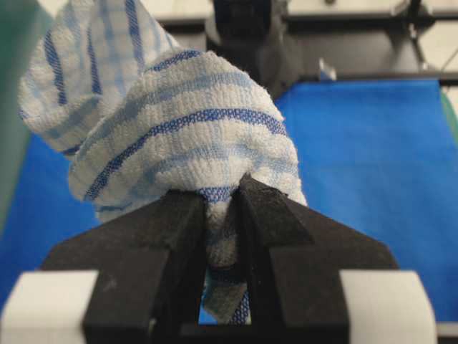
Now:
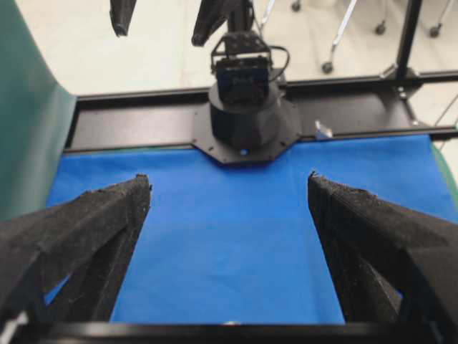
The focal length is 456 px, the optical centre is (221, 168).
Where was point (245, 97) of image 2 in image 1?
[245, 31]
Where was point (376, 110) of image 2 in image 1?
[384, 50]
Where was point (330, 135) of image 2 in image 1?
[333, 76]
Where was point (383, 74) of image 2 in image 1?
[394, 11]
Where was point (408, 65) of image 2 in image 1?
[421, 2]
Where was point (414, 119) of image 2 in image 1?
[424, 62]
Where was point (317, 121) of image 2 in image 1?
[321, 60]
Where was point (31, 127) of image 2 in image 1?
[11, 56]
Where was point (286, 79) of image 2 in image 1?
[289, 12]
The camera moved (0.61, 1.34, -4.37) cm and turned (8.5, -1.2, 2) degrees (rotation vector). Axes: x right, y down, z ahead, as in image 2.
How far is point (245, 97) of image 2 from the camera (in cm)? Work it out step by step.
In image 1: (245, 31)
Lens distortion: small
Corrected for the turn = (245, 31) rotated by (-8.5, 1.2, -2) degrees = (250, 101)
Parallax in x = 250 - 245 = 5 px, too small to triangulate
Depth ~ 77.8 cm
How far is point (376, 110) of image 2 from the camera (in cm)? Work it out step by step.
In image 1: (384, 50)
Lens distortion: small
Corrected for the turn = (384, 50) rotated by (-8.5, 1.2, -2) degrees = (387, 114)
Parallax in x = 387 - 376 = 11 px
Pixels from centre = 387 - 221 = 166 px
Depth = (focal length * move right - pixels from centre * move ahead) / parallax = (456 * 0.61 - 166 * (-4.37)) / 11 = (278.16 - (-725.42)) / 11 = 1003.58 / 11 = 91.2 cm
